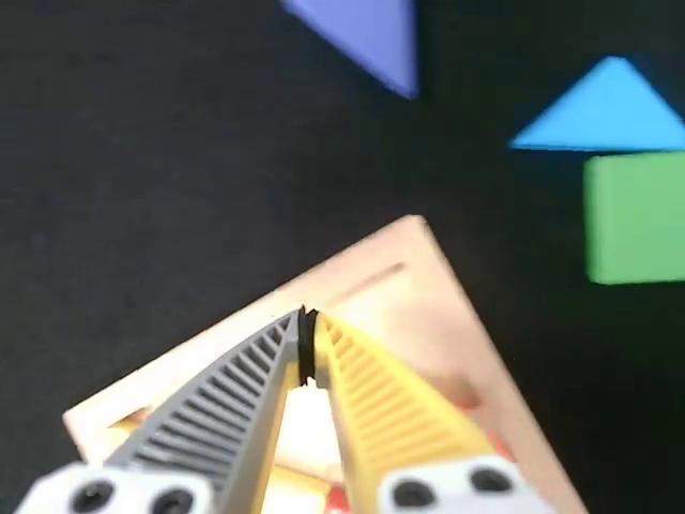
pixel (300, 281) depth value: 5.8 inches
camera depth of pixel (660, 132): 5.2 inches
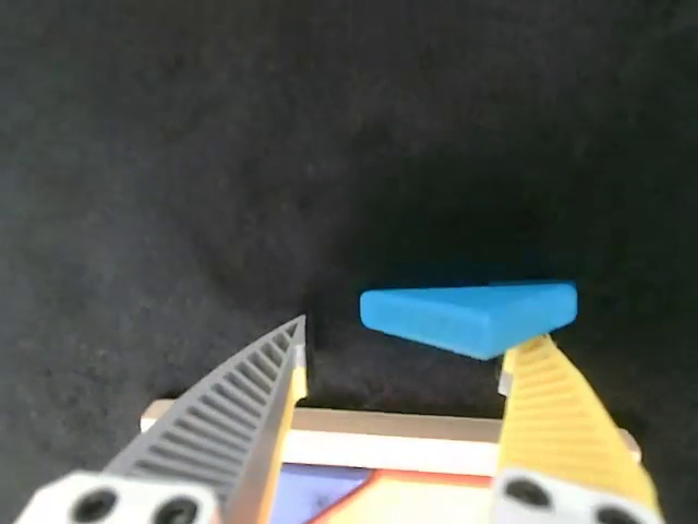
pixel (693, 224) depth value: 4.2 inches
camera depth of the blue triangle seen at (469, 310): 3.9 inches
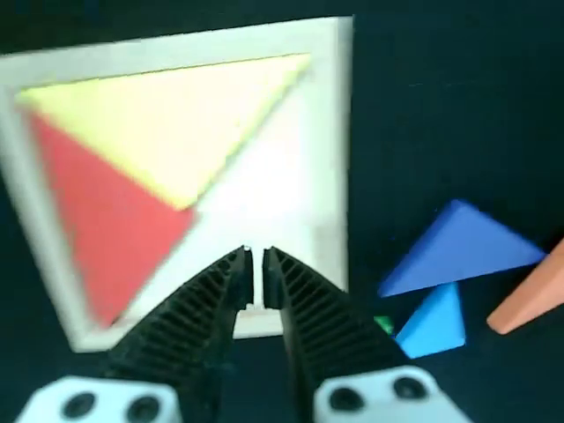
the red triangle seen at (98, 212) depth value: 6.2 inches
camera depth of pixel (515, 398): 8.3 inches
